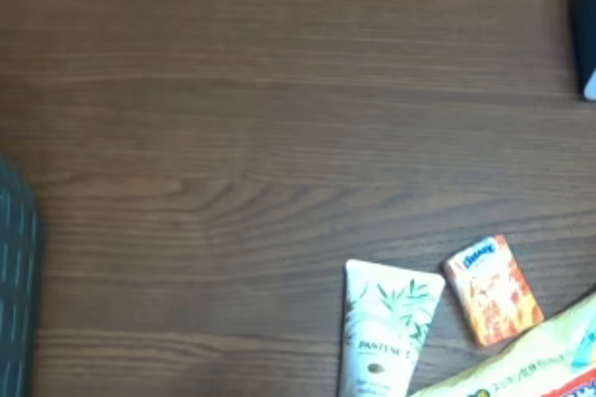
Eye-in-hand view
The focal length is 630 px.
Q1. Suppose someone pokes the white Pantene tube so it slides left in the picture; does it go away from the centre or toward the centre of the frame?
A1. Toward the centre.

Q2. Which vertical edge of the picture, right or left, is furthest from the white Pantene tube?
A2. Left.

